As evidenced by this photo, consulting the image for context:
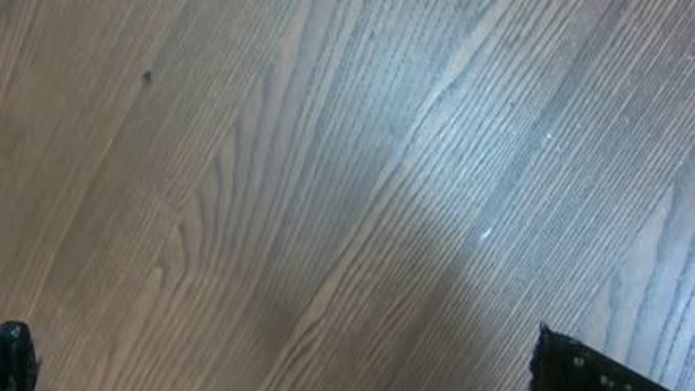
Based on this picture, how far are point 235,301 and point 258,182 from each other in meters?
0.095

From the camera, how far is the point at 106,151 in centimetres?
41.9

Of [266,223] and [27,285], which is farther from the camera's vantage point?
[27,285]

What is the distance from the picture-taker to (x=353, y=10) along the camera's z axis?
1.272 ft

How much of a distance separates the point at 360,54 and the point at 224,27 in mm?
114

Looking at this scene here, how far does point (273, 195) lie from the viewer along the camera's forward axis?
1.300 ft

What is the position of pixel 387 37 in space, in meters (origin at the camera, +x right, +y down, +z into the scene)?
(0.029, -0.118, 0.384)

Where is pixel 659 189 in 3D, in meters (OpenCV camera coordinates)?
(0.202, -0.005, 0.357)

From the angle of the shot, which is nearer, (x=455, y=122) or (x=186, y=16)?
(x=455, y=122)

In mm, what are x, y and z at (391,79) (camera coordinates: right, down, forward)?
(32, -86, 383)

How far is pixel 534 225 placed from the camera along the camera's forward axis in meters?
0.368

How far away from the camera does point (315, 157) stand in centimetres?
39.1

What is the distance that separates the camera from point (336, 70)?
1.277ft

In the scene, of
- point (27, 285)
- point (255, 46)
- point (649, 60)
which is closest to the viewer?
point (649, 60)

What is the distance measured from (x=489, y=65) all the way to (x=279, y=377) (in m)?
0.277

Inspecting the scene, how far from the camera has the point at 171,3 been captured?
1.350ft

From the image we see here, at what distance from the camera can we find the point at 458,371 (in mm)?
375

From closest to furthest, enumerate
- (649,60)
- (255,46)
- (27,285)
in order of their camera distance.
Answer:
(649,60) < (255,46) < (27,285)

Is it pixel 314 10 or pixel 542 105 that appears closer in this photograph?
pixel 542 105

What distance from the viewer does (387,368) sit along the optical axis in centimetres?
38.2

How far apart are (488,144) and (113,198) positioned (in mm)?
302

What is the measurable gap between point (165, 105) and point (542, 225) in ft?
0.987

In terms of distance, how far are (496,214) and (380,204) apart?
80 millimetres
